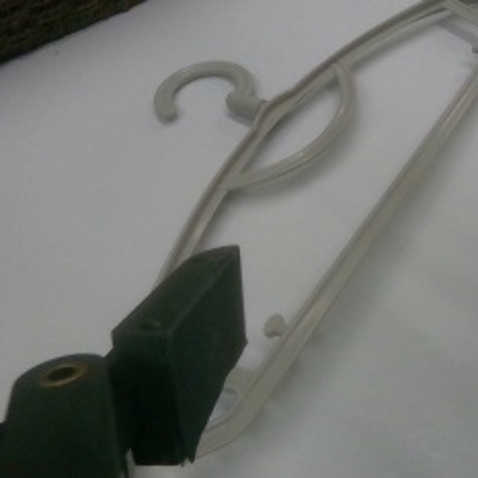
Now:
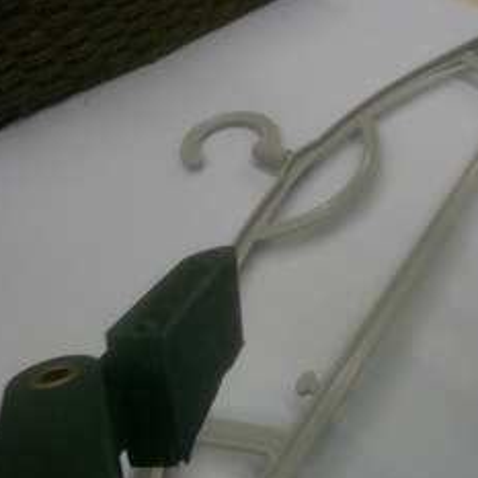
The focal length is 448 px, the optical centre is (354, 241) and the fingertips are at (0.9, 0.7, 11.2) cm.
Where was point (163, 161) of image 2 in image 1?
[136, 112]
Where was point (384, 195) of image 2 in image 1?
[359, 143]
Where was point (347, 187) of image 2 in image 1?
[321, 136]
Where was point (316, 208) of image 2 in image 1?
[290, 157]
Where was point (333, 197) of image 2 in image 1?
[307, 146]
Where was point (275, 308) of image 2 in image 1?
[247, 255]
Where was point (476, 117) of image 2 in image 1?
[455, 66]
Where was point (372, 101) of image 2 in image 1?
[350, 49]
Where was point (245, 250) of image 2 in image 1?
[218, 200]
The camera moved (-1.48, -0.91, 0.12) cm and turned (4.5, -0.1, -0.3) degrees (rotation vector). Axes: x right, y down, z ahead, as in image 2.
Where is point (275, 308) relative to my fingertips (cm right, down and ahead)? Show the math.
Same point in image 1: (247, 255)
Lens distortion: small
Without the rotation = (247, 255) rotated by (-4.5, 0.1, 0.3) degrees = (247, 290)
Shift in x = 247 - 275 = -28 px
Pixels from centre = 247 - 354 = -107 px
Depth = (focal length · move right - pixels from centre · move ahead) / shift = (448 · (-1.48) - (-107) · 0.12) / (-28) = (-663.04 - (-12.84)) / (-28) = -650.2 / (-28) = 23.2 cm
Right of the camera = (x - centre x) · depth / focal length = (275 - 354) · 23.2 / 448 = -4.1 cm
Down from the camera = (y - centre y) · depth / focal length = (308 - 241) · 23.2 / 448 = 3.5 cm
From the fingertips = (right, down, depth) - fingertips = (-4.1, 3.5, 23.2) - (0.9, 0.7, 11.2) = (-5.0, 2.8, 12.0) cm
If I closed now, would that point be between the fingertips? no
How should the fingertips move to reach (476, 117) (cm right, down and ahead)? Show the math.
Same point in image 1: (455, 66)
Lens distortion: small
Without the rotation = (455, 66) rotated by (-4.5, 0.1, 0.3) degrees = (454, 106)
Shift in x = 454 - 476 = -22 px
Pixels from centre = 454 - 354 = 100 px
Depth = (focal length · move right - pixels from centre · move ahead) / shift = (448 · (-1.48) - 100 · 0.12) / (-22) = (-663.04 - 12) / (-22) = -675.04 / (-22) = 30.7 cm
Right of the camera = (x - centre x) · depth / focal length = (476 - 354) · 30.7 / 448 = 8.4 cm
Down from the camera = (y - centre y) · depth / focal length = (117 - 241) · 30.7 / 448 = -8.5 cm
From the fingertips = (right, down, depth) - fingertips = (8.4, -8.5, 30.7) - (0.9, 0.7, 11.2) = (7.5, -9.2, 19.5) cm
If I closed now, would that point be between the fingertips? no
